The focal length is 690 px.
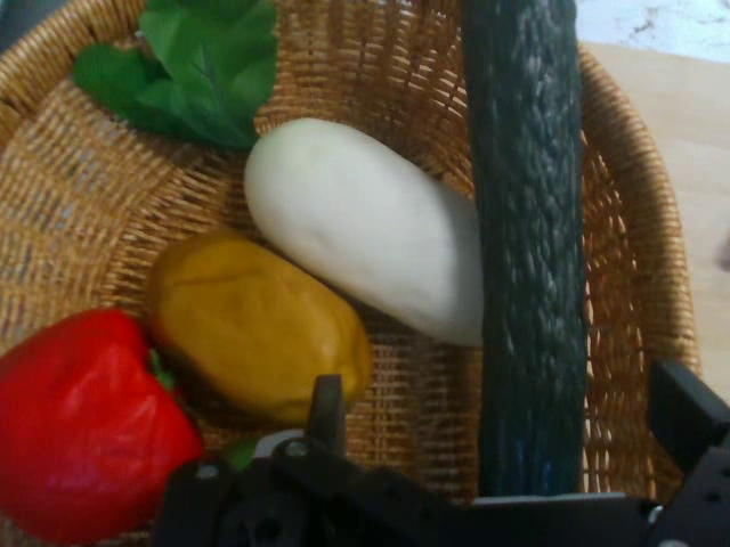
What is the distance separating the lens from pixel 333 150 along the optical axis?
0.849 feet

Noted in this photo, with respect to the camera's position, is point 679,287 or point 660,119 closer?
point 679,287

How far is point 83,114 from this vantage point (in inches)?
10.94

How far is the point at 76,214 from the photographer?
0.28 metres

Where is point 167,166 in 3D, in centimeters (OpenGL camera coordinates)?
(-8.6, 4.6, -29.9)

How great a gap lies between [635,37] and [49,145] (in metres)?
0.28

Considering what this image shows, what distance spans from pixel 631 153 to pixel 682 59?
4.89 inches

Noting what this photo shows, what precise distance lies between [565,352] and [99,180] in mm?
196

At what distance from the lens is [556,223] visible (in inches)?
8.26

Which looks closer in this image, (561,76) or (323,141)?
(561,76)

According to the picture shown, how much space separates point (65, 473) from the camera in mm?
207

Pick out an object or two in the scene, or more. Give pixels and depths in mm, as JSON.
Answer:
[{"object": "white eggplant", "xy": [365, 239], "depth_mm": 250}, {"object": "red pepper", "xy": [84, 429], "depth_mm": 209}, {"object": "cucumber", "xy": [528, 227], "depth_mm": 210}, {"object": "yellow vegetable", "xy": [258, 324], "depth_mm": 241}]

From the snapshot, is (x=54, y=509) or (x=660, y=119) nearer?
(x=54, y=509)

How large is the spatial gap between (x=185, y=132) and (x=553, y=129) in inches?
6.04

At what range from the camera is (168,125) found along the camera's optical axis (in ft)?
0.93

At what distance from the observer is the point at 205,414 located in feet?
0.89

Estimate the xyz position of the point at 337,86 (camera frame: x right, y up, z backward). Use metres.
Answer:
(-0.013, 0.083, -0.308)

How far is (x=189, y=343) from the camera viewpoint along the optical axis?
0.24 meters
